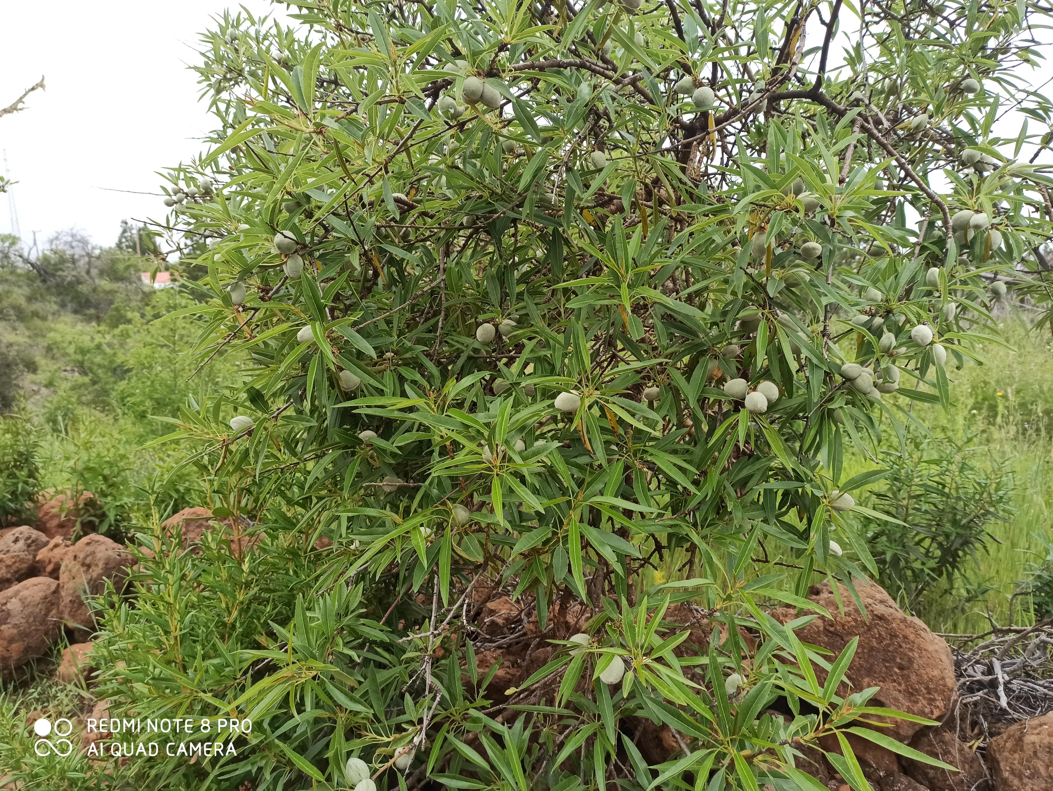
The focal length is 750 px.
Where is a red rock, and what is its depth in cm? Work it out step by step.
Location: (883, 654)
Endpoints: (810, 593), (949, 707)
Apparent span = sqrt((949 - 810)^2 + (707 - 593)^2) = 180 px
Real span: about 27.0 cm
Distance from the camera = focal length * real span / apparent span = 750 * 27.0 / 180 = 112.5 cm
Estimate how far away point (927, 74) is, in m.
0.969
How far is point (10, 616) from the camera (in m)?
1.579
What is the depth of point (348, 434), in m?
0.879
